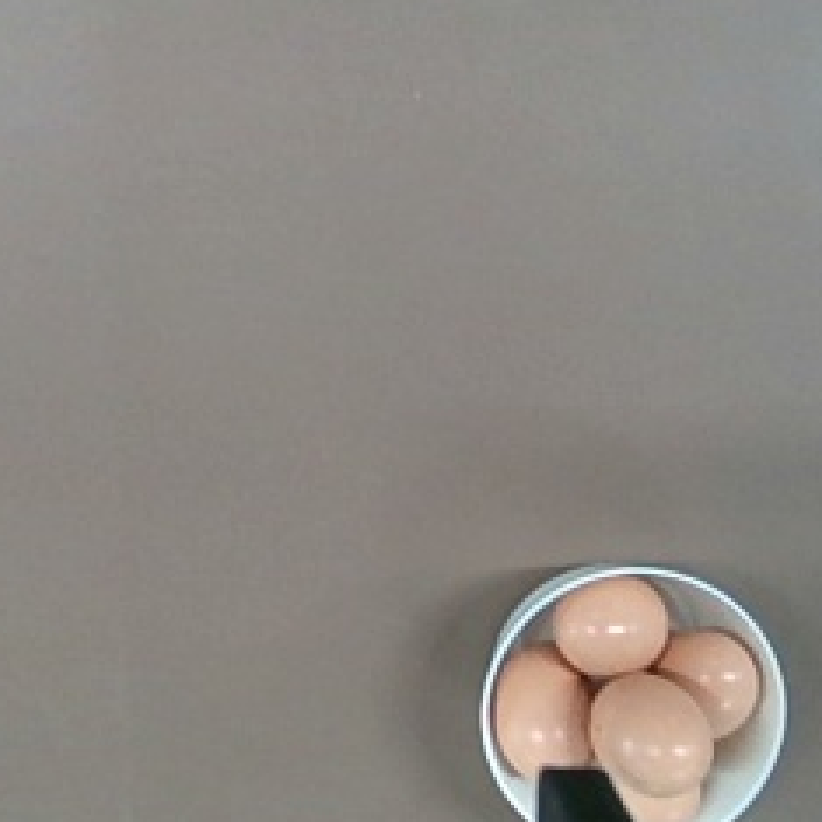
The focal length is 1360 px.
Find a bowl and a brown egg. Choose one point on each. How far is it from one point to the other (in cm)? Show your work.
Bowl: at (746, 753), depth ~ 52.9 cm
Brown egg: at (536, 690), depth ~ 52.8 cm
Gap across the image ~ 8.7 cm
Depth gap = 52.9 - 52.8 = 0.1 cm
Total distance = sqrt(gap across the image**2 + depth gap**2) = sqrt(8.7**2 + 0.1**2) = 8.7 cm
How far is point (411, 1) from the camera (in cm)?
54.1
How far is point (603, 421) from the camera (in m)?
0.555
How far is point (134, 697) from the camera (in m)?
0.572
